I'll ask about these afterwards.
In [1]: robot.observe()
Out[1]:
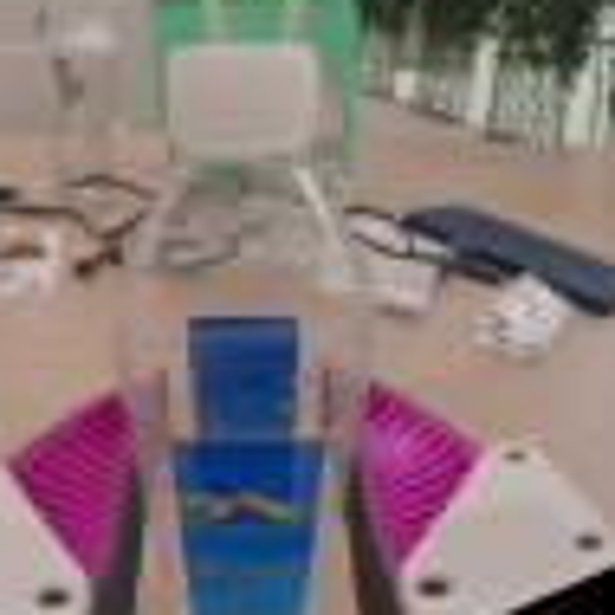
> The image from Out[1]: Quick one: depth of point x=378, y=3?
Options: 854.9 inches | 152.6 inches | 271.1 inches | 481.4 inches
152.6 inches
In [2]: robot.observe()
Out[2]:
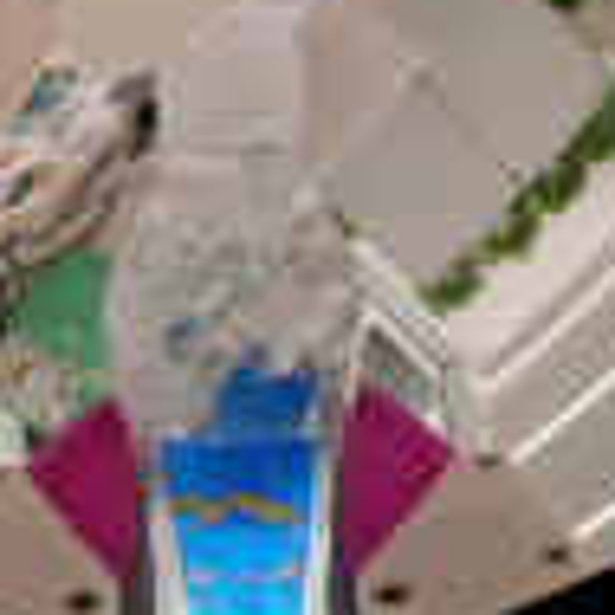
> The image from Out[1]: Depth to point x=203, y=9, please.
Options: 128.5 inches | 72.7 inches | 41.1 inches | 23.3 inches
23.3 inches
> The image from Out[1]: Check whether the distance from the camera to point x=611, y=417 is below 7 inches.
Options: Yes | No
No
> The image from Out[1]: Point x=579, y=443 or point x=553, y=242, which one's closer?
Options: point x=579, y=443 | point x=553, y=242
point x=579, y=443
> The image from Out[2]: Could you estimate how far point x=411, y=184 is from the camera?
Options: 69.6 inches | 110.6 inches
110.6 inches
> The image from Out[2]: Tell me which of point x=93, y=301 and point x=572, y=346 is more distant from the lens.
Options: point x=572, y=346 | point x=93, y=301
point x=572, y=346
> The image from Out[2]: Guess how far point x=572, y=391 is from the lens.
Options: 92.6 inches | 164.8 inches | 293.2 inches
293.2 inches
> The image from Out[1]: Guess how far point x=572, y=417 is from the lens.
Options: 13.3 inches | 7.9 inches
13.3 inches
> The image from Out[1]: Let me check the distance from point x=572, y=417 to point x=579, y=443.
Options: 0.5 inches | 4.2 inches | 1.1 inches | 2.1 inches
1.1 inches
